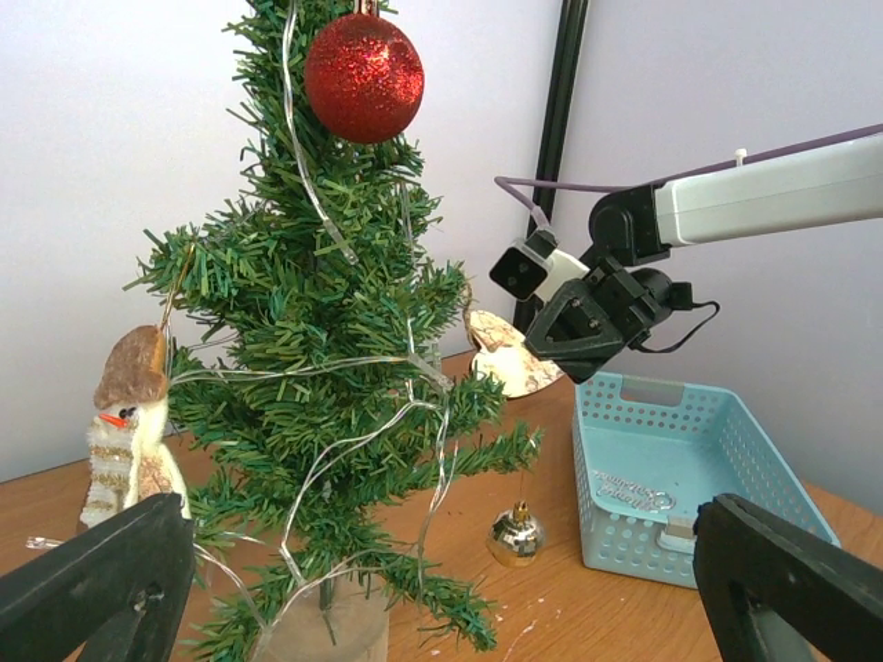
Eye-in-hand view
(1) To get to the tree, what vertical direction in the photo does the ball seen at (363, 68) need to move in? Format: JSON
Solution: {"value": "down"}
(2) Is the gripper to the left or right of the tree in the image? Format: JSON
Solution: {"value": "right"}
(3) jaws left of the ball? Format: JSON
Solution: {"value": false}
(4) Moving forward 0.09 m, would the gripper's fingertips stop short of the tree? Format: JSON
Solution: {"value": true}
